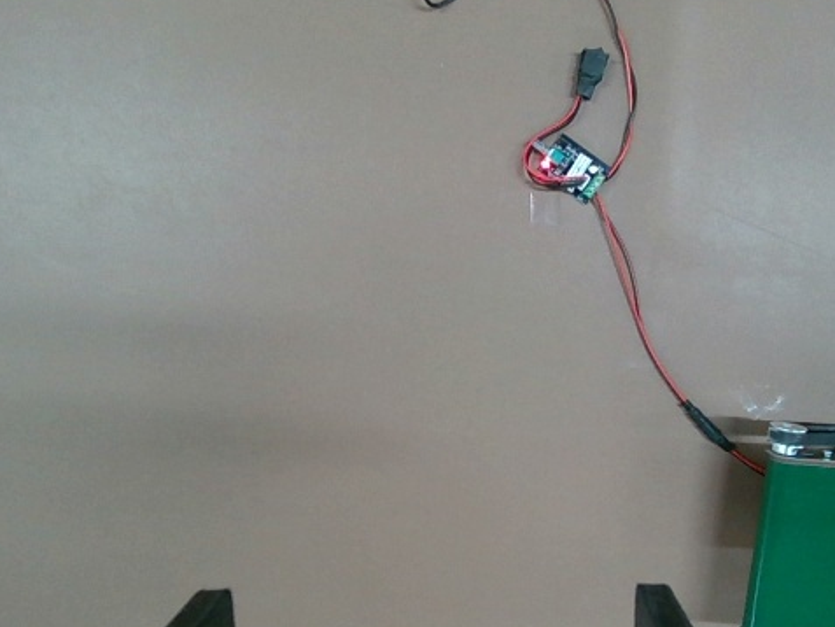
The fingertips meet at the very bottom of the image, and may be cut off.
Operator: Let me know the depth of the small circuit board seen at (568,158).
Robot: Maybe 54.3 cm.
Operator: Quick one: is the small circuit board leftward of the tool tip? (yes/no)
Robot: no
